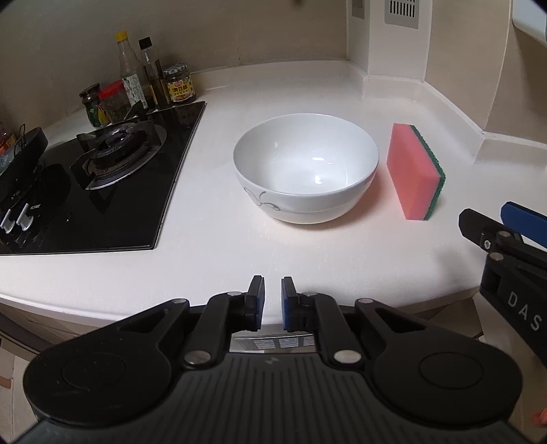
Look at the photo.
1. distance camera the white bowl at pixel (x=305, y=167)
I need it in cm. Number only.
33.9
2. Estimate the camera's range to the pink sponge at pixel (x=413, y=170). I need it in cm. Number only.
24.4
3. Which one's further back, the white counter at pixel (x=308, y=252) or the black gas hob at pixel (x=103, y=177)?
black gas hob
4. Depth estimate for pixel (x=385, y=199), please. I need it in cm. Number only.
30.0
